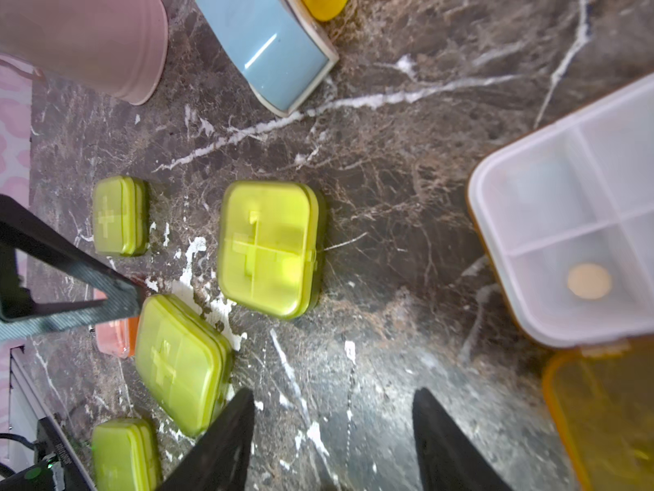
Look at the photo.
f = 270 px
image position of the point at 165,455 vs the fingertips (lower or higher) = Lower
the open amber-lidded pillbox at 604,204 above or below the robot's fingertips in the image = Above
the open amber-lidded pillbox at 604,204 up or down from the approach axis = Up
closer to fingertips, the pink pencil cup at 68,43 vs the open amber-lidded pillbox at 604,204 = The open amber-lidded pillbox
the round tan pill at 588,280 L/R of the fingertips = Right
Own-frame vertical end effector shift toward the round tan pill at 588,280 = Up
